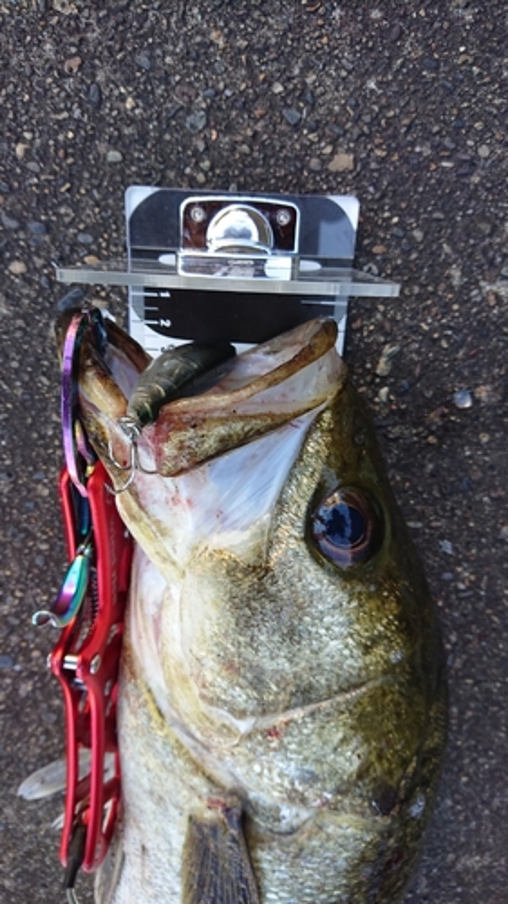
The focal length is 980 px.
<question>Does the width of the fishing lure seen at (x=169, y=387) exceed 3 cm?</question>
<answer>no</answer>
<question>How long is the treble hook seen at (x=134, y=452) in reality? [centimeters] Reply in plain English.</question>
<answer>At its longest, the treble hook seen at (x=134, y=452) measures roughly 2.4 cm.</answer>
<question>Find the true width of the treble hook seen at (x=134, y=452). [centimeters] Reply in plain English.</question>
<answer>The span of the treble hook seen at (x=134, y=452) from edge to edge is 1.6 cm.</answer>
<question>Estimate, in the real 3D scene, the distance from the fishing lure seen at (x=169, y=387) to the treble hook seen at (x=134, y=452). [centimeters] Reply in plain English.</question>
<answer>A straight line from the fishing lure seen at (x=169, y=387) to the treble hook seen at (x=134, y=452) would be 2.6 cm long.</answer>
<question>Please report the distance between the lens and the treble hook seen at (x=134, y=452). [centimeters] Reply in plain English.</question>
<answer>Seen from the camera, the treble hook seen at (x=134, y=452) lies at a depth of 32.0 cm.</answer>
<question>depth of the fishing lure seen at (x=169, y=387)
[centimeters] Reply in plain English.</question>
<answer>From the lens, the fishing lure seen at (x=169, y=387) is about 31.0 cm away.</answer>
